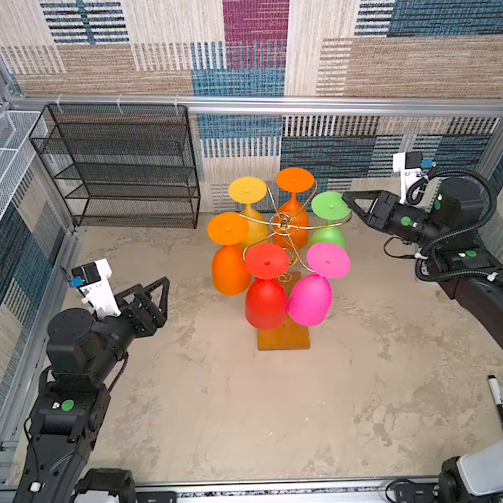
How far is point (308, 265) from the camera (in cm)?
69.6
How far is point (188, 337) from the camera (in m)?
0.987
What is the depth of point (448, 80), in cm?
96.0
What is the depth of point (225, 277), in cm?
80.4
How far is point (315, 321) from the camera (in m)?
0.799
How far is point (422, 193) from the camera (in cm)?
70.4
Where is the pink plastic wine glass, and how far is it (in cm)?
(309, 305), 78.4 cm
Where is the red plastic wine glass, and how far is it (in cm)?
(266, 303), 75.8 cm
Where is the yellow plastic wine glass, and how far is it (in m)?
(248, 190), 0.806 m
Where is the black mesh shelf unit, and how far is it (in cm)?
(111, 165), 112.6 cm
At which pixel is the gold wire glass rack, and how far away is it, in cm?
(285, 337), 96.1 cm
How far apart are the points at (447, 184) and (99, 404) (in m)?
0.592
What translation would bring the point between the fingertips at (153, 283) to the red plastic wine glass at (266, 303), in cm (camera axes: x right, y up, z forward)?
20.1, -3.9, 3.2
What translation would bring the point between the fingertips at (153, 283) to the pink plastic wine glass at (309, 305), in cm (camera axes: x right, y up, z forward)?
28.5, -4.7, 5.8
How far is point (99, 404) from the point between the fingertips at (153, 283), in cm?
23.8
